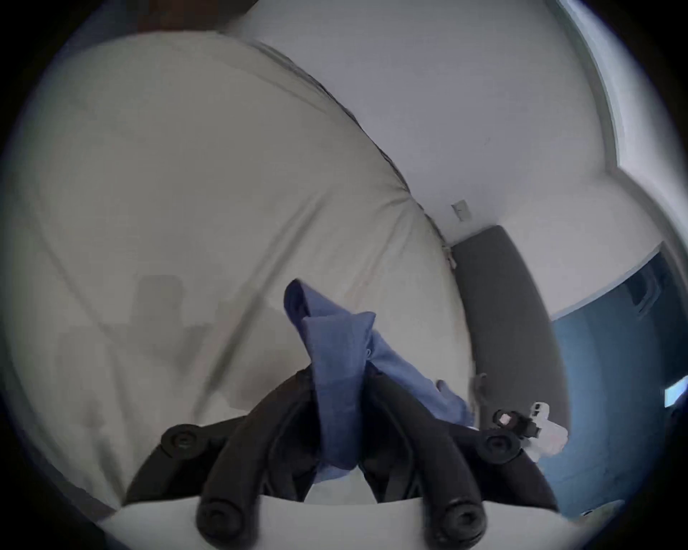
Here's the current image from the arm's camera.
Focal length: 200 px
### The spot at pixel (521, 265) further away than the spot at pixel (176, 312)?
Yes

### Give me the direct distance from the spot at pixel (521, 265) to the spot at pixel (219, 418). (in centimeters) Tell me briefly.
It's about 148.6cm.

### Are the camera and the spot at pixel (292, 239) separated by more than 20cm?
Yes

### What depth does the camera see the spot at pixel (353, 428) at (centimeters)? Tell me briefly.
I'd estimate 7.7cm.

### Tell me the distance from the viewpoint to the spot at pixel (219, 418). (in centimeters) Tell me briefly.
Its depth is about 13.6cm.

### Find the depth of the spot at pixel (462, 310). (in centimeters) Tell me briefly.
Approximately 109.7cm.

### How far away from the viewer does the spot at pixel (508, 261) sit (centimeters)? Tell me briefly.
That's 104.6cm.

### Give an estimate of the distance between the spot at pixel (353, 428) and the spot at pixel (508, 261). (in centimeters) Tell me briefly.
Around 144.9cm.

